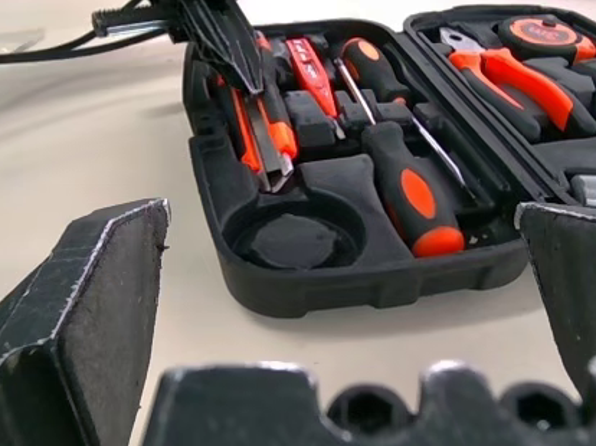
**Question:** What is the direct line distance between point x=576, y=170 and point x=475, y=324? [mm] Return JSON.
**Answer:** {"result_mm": 100}

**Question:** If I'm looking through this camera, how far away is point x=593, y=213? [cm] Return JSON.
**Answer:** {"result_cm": 8.2}

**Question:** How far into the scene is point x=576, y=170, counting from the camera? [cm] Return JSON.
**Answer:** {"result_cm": 27.4}

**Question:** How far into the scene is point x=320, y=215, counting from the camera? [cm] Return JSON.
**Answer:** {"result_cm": 26.4}

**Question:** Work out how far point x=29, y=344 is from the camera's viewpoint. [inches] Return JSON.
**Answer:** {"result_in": 2.3}

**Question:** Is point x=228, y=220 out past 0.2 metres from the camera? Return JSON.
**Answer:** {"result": true}

